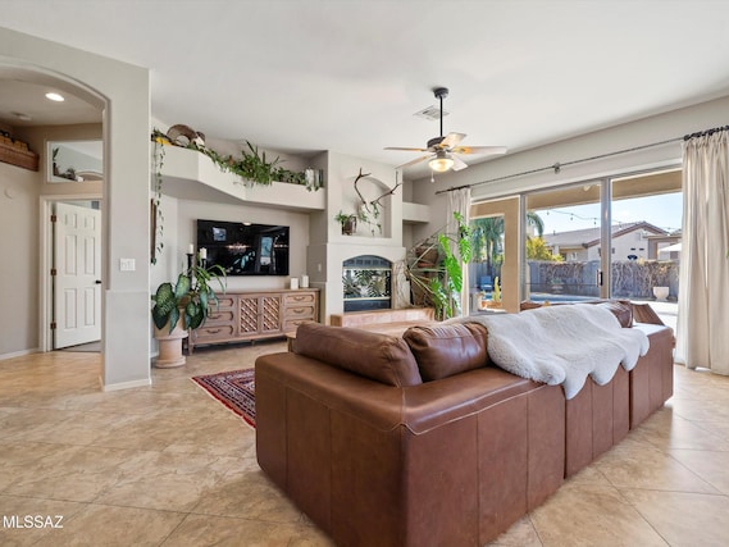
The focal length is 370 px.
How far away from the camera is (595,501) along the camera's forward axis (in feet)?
5.49

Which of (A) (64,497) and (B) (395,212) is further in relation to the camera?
(B) (395,212)

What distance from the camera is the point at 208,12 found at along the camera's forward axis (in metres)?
2.55

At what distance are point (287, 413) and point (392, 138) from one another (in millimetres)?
4258

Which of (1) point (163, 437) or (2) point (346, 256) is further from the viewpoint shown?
(2) point (346, 256)

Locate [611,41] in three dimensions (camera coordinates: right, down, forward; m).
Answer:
(1.89, -1.77, 2.87)

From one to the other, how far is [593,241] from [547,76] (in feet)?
8.12

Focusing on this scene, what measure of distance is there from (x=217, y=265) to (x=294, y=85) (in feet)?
7.87

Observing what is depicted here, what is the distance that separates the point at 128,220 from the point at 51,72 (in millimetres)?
1233

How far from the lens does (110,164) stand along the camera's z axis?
312 cm

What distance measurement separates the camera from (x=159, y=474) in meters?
1.89

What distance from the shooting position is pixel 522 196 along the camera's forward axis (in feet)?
18.8

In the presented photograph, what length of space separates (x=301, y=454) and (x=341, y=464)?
0.31 m

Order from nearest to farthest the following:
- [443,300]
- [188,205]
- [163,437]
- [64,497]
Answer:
[64,497], [163,437], [188,205], [443,300]

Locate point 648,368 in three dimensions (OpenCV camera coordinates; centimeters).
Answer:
(187, 63, 247)

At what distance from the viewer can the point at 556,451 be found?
1.66 m

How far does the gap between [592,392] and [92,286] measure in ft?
19.5

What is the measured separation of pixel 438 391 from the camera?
1.27 meters

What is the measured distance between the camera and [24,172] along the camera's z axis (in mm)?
4394

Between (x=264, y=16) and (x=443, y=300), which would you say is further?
(x=443, y=300)

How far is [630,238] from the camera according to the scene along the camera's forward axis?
15.2 ft

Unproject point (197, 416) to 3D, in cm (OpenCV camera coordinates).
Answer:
(-118, 102, 263)

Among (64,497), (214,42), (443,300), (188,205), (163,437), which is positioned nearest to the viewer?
(64,497)
